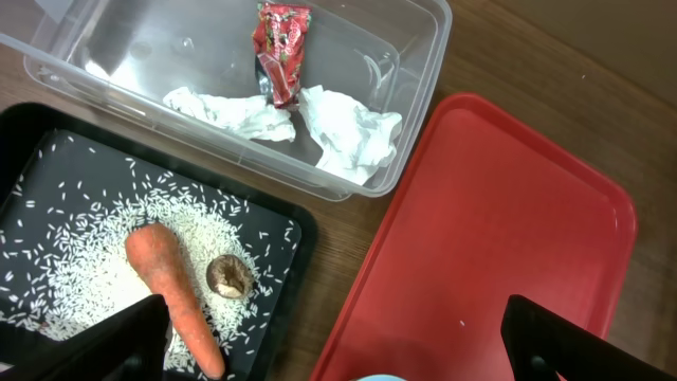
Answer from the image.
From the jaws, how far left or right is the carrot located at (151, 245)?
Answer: 152 millimeters left
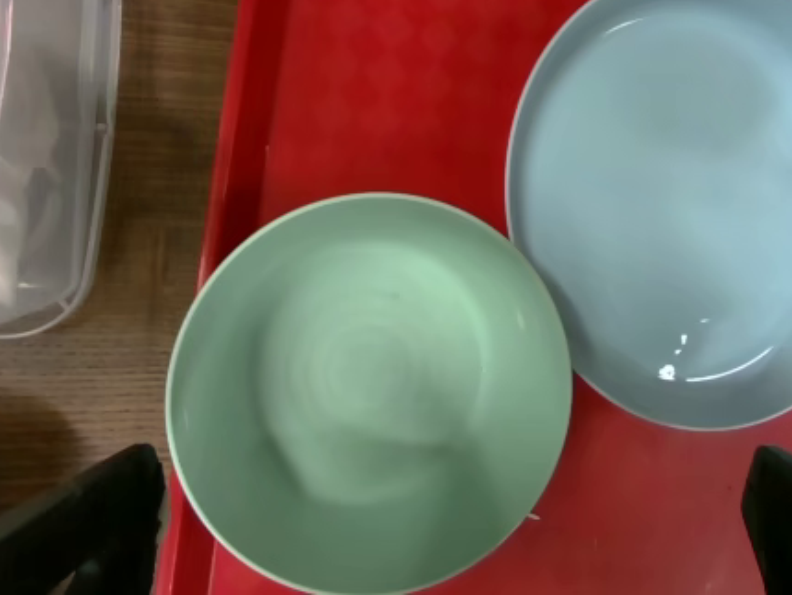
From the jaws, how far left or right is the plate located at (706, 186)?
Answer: 107 millimeters right
